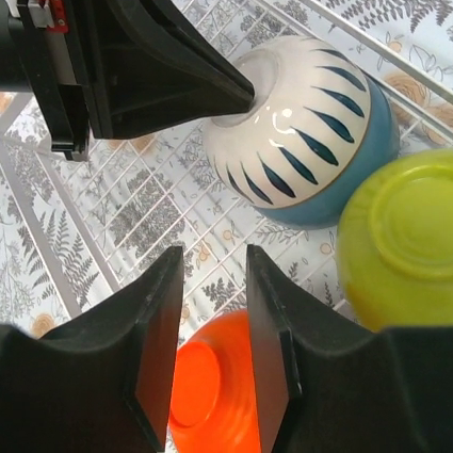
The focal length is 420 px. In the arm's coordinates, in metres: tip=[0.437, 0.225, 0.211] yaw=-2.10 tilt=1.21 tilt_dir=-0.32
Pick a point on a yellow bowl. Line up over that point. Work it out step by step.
Yellow bowl: pixel (448, 235)
Going straight down, the gripper lands at: (346, 291)
Gap right in the picture ≈ 0.073 m
Gap up in the picture ≈ 0.012 m
Picture right, in the arm's axes = (cos(yaw), sin(yaw)) = (cos(-2.10), sin(-2.10)) = (-0.505, -0.863)
Picture up, in the arm's axes = (-sin(yaw), cos(yaw)) = (0.863, -0.505)
Move = gap right × picture right + gap up × picture up = 0.073 × (-0.505, -0.863) + 0.012 × (0.863, -0.505) = (-0.027, -0.069) m
Goal = tip + move = (0.437, 0.225) + (-0.027, -0.069) = (0.410, 0.156) m
Length of the move = √((-0.027)² + (-0.069)²) = 0.074 m
Lined up already (within 0.02 m)? 0.074 ≥ 0.02, so no
